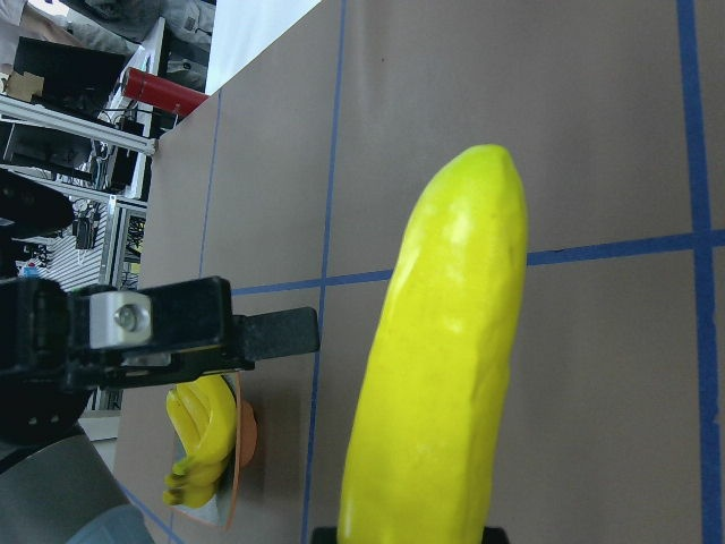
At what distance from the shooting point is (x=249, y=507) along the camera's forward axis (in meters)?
0.682

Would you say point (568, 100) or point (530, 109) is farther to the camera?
point (530, 109)

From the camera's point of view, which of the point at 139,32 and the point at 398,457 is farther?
the point at 139,32

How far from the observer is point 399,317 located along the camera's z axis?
14.0cm

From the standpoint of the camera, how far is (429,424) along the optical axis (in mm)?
129

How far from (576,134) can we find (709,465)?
23.3cm

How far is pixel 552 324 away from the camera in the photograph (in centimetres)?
38.0

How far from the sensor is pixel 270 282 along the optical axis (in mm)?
730

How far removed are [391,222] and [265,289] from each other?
26.8cm

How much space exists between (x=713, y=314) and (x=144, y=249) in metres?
1.206

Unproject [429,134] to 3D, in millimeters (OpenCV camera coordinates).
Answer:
(66, -134, 513)

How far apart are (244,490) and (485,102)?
56.9cm

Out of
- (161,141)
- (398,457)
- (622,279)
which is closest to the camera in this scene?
(398,457)

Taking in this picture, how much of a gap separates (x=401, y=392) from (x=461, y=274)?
0.034 metres

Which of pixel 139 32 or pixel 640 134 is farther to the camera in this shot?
pixel 139 32

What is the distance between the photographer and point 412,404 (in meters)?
0.132

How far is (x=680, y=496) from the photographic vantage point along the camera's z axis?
30.0cm

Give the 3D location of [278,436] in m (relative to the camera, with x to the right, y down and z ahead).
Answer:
(-0.106, 0.208, 0.653)

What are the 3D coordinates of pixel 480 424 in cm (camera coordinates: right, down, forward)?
(2.9, 3.8, 13.0)

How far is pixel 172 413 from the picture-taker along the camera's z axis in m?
0.729

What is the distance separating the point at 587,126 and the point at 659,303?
0.139m

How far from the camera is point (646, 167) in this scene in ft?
1.124

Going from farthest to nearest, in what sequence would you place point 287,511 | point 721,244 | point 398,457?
1. point 287,511
2. point 721,244
3. point 398,457
